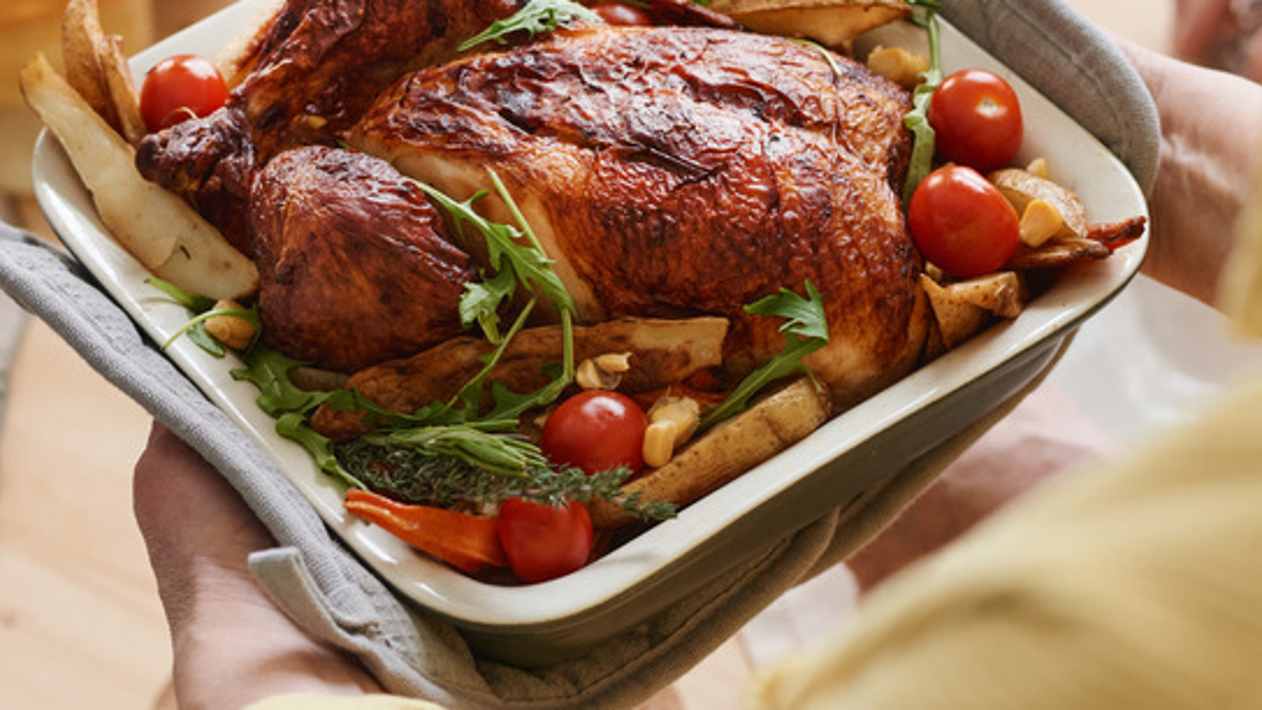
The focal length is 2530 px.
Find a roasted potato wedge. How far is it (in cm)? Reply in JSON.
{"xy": [135, 196], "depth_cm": 76.2}
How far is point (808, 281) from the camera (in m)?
0.730
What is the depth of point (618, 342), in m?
0.731
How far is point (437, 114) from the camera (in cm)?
75.1
